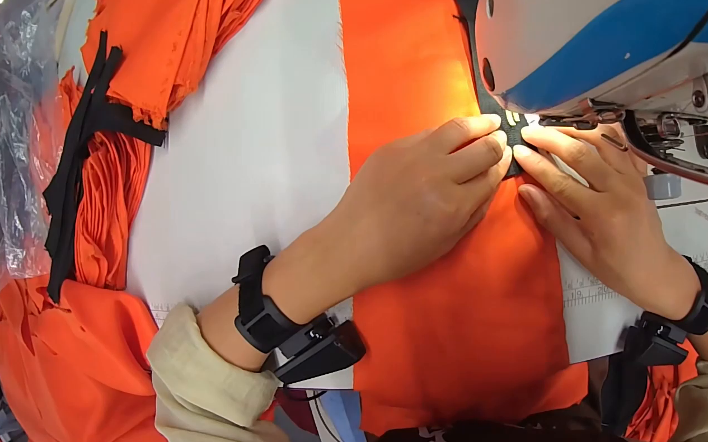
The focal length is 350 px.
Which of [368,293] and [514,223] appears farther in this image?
[368,293]

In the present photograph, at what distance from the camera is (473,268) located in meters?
0.230

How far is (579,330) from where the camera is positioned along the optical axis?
224mm

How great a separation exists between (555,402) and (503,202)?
0.272 metres

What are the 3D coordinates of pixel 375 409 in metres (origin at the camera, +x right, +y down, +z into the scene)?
(0.017, 0.237, 0.388)

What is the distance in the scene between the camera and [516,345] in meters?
0.223

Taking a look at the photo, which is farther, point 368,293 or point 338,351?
point 368,293

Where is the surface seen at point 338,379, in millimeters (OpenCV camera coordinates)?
(-18, 131, 267)

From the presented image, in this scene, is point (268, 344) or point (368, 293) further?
point (368, 293)

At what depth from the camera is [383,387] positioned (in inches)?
10.07

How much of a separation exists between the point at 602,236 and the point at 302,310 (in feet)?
0.616

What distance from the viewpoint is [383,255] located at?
0.190m

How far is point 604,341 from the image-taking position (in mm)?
219

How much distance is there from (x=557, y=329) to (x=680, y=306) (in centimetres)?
10.0

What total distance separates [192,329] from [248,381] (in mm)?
54

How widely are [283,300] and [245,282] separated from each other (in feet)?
0.103

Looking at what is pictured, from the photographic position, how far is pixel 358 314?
0.259m

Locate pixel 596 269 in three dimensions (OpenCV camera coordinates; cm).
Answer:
(15.7, 3.4, 18.4)

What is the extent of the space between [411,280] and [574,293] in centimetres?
12.9

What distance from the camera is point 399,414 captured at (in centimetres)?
34.6

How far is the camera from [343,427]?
0.524 m
